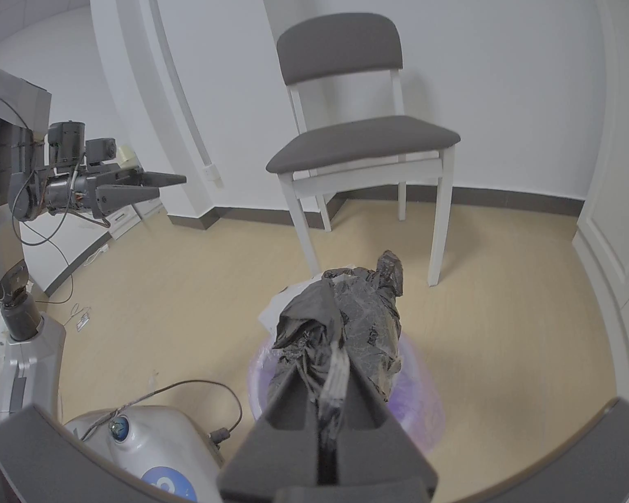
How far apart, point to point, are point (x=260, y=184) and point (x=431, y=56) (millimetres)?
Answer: 901 mm
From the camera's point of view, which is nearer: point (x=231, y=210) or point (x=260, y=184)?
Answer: Point (x=260, y=184)
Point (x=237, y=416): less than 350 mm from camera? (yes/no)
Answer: No
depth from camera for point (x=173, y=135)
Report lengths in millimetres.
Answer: 967 mm
